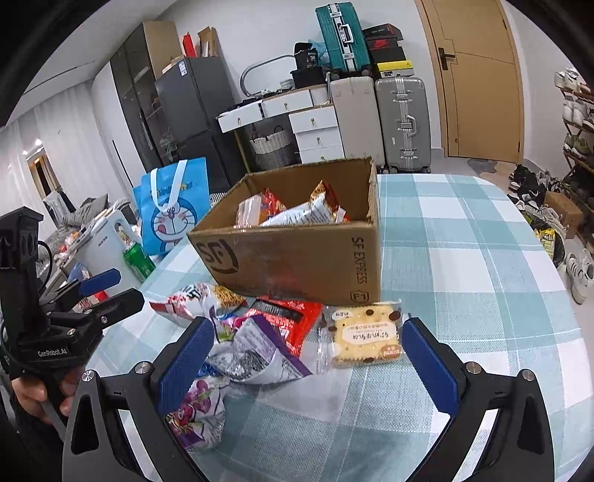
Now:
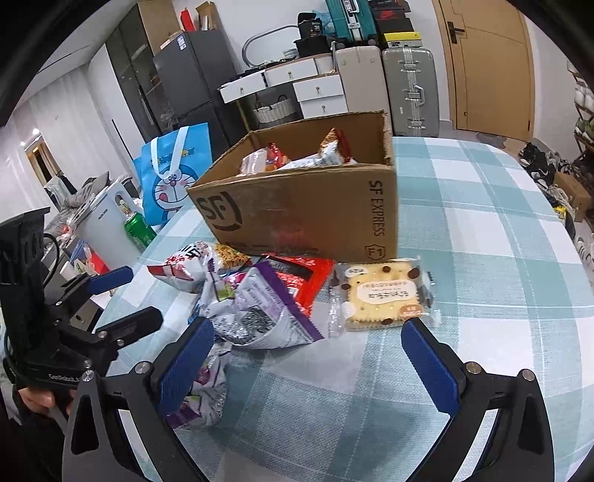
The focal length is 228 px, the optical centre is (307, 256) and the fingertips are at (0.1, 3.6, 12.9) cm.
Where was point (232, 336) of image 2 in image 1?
[231, 373]
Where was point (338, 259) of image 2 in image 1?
[326, 303]
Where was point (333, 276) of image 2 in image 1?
[321, 318]
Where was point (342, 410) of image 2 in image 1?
[329, 436]
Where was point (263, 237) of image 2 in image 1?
[257, 281]
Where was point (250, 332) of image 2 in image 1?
[247, 370]
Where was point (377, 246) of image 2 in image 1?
[361, 291]
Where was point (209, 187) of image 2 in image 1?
[208, 234]
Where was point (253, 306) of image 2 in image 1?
[249, 349]
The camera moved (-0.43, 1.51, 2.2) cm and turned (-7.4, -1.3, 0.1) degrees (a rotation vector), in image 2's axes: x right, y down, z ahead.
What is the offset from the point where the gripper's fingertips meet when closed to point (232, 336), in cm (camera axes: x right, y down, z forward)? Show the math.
Match in image 1: (231, 373)
Lens distortion: too large to triangulate
Estimated depth ≈ 13.4 cm
Right of the camera ≈ -4.8 cm
Down from the camera ≈ 5.1 cm
Offset = (right, down, depth) - fingertips = (-4.8, 5.1, 13.4) - (0.1, 3.6, 12.9) = (-4.9, 1.5, 0.5) cm
Between the fingers? maybe
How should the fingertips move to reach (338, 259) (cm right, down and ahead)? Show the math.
Match in image 1: (326, 303)
Lens distortion: small
Corrected for the turn = (326, 303) rotated by (7.4, 1.3, -0.1) degrees = (331, 273)
Shift in y = 273 - 259 = 14 px
Pixels from centre = 273 - 256 = 17 px
Depth = (focal length × move down - pixels from centre × move ahead) / shift = (228 × 1.51 - 17 × 2.2) / 14 = (344.28 - 37.4) / 14 = 306.88 / 14 = 21.9 cm
Right of the camera = (x - centre x) × depth / focal length = (338 - 307) × 21.9 / 228 = 3.0 cm
Down from the camera = (y - centre y) × depth / focal length = (259 - 256) × 21.9 / 228 = 0.3 cm
Offset = (right, down, depth) - fingertips = (3.0, 0.3, 21.9) - (0.1, 3.6, 12.9) = (2.9, -3.3, 9.0) cm
Between the fingers? no
